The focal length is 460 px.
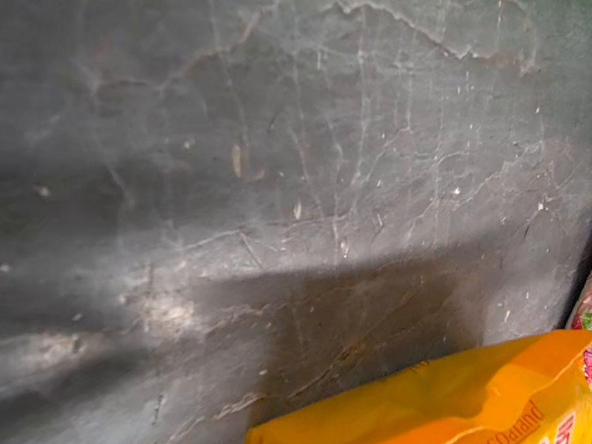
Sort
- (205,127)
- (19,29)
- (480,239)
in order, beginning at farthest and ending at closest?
1. (480,239)
2. (205,127)
3. (19,29)

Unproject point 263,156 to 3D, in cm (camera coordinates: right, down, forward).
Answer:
(-0.7, -1.5, 12.0)

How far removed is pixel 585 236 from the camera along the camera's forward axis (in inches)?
9.87

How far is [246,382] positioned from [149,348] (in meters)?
0.031

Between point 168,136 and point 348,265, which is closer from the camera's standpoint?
point 168,136

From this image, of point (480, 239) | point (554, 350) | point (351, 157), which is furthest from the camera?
point (480, 239)

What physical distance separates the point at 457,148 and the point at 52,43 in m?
0.122

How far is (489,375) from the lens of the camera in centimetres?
15.0

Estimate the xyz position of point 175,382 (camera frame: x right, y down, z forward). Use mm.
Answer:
(-29, 38, 123)

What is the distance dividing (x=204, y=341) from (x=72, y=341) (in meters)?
0.029

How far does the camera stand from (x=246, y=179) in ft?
0.388

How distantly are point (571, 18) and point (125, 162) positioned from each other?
18.4 cm

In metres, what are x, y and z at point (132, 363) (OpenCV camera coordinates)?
(-0.036, 0.031, 0.115)

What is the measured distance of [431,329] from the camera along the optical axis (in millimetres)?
181

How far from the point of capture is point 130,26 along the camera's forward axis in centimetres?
9.7

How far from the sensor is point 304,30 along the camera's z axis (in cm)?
11.6

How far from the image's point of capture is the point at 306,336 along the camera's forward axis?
144 mm

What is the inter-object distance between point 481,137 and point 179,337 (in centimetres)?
12.4

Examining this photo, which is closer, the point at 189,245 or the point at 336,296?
the point at 189,245

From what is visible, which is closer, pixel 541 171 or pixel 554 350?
pixel 554 350

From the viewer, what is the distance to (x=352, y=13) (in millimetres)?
123

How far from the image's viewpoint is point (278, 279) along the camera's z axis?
13.2 cm
